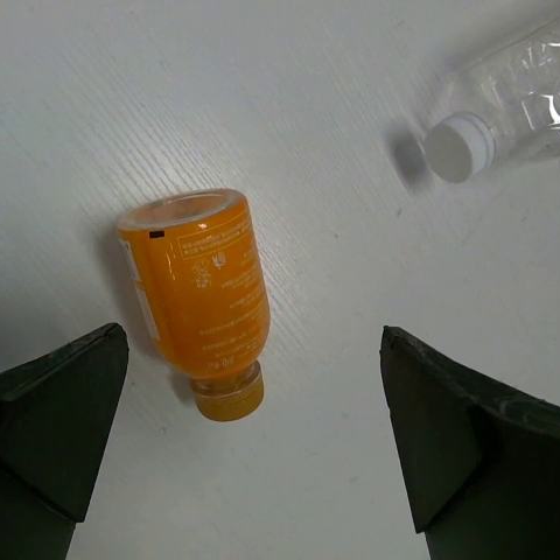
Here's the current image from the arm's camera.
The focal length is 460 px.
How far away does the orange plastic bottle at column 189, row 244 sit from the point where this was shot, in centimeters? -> 19.4
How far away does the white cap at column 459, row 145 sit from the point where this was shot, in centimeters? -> 26.8
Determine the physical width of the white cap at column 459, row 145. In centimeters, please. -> 4.0
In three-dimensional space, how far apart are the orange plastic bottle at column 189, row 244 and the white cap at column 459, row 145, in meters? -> 0.176
